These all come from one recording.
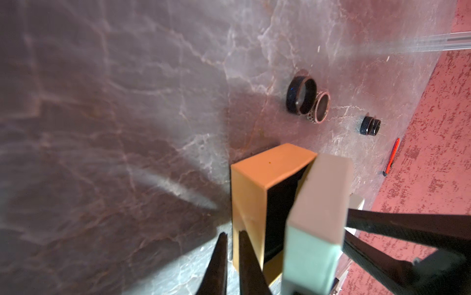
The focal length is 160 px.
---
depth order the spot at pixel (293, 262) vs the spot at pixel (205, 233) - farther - the spot at pixel (205, 233)
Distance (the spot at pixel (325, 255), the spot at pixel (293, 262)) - 0.5in
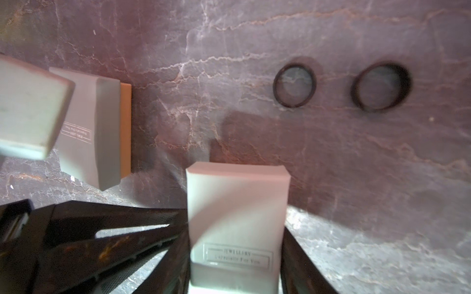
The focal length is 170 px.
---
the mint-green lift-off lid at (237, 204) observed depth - 3.1in
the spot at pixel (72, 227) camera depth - 3.7in
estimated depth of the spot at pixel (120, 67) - 5.4in
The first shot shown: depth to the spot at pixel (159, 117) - 2.4in
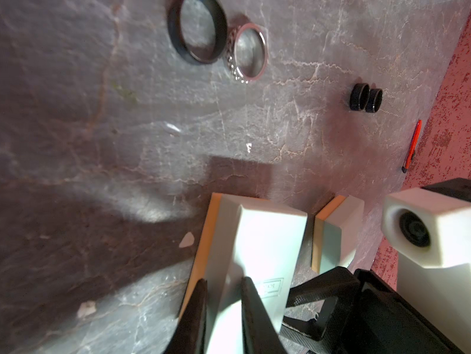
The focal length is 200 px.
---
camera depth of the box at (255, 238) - 3.7in
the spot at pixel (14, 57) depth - 1.9in
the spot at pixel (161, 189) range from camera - 3.4in
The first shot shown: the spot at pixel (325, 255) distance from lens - 2.0in
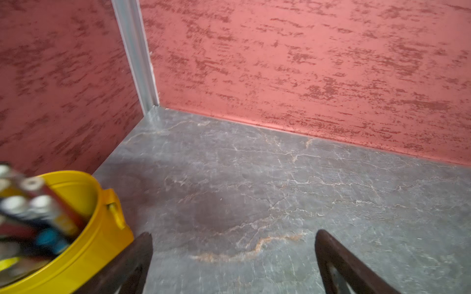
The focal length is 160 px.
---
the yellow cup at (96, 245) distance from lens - 5.8in
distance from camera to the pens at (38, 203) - 3.3in
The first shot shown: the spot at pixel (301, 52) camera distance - 3.9in
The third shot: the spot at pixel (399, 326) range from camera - 4.9in
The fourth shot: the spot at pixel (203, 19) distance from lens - 13.0in
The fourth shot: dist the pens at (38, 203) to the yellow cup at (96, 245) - 3.5in
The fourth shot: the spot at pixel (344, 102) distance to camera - 15.5in
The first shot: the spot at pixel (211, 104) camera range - 2.8in
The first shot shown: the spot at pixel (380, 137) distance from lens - 12.1in
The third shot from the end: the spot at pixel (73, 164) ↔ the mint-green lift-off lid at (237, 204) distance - 5.5in
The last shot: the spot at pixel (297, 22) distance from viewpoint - 12.2in
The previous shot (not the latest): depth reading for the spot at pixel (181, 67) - 3.1in
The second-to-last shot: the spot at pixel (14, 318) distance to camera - 2.5in
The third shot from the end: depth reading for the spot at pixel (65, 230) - 3.6in
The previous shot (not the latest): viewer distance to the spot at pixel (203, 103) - 3.5in
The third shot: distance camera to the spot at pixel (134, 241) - 3.3in
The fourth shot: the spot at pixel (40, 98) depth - 8.7in
